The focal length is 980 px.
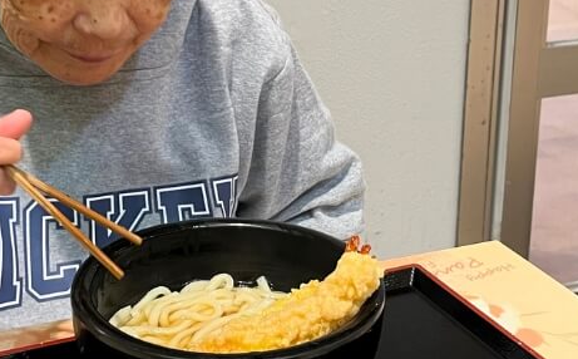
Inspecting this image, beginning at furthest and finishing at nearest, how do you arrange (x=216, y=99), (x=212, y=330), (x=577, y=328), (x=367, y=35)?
(x=367, y=35) > (x=216, y=99) > (x=577, y=328) > (x=212, y=330)

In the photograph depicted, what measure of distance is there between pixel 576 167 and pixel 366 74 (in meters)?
1.01

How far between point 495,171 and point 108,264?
1.78m

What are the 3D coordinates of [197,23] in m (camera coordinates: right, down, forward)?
(-0.12, -0.21, 1.28)

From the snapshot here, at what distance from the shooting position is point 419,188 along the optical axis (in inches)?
98.3

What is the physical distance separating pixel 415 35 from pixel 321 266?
144cm

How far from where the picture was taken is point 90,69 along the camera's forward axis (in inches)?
42.3

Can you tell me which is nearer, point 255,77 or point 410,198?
point 255,77

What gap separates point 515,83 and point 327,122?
114cm

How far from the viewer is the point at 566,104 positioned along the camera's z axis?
2939 mm

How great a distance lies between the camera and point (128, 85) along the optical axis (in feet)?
4.04

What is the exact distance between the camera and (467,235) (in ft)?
8.51

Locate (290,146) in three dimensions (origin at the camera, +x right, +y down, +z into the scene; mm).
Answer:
(1, -47, 1375)

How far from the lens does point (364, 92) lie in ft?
7.66

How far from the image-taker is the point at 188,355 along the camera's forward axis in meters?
0.74

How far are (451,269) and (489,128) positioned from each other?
4.44 ft

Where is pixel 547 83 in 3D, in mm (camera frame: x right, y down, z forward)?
(623, -236, 2457)

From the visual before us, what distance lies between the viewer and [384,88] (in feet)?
7.71

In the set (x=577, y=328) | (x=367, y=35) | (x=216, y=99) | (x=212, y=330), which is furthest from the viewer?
(x=367, y=35)

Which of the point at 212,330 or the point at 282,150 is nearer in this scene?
the point at 212,330

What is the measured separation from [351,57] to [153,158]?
111cm

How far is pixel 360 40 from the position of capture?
2.28 m

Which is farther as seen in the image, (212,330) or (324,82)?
(324,82)
